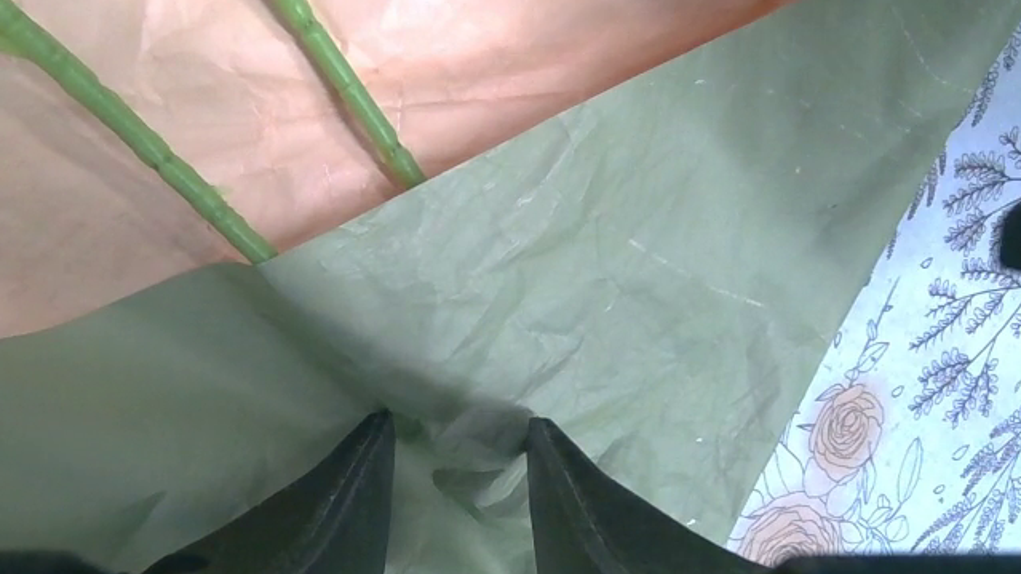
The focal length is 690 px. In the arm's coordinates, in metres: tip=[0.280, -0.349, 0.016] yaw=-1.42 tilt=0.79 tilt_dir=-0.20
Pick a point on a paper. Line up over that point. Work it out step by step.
Paper: pixel (951, 440)
Where the gripper would land: (460, 427)
Gap right in the picture ≈ 0.163 m
Gap up in the picture ≈ -0.020 m
Picture right, in the arm's axes = (cos(yaw), sin(yaw)) = (cos(-1.42), sin(-1.42)) = (0.150, -0.989)
Picture up, in the arm's axes = (-sin(yaw), cos(yaw)) = (0.989, 0.150)
Move = gap right × picture right + gap up × picture up = 0.163 × (0.150, -0.989) + (-0.020) × (0.989, 0.150) = (0.005, -0.164) m
New position = tip + move = (0.280, -0.349) + (0.005, -0.164) = (0.285, -0.513) m
Distance to move = √(0.005² + (-0.164)²) = 0.164 m
Lined up before moving (within 0.02 m)? 0.164 ≥ 0.02, so no
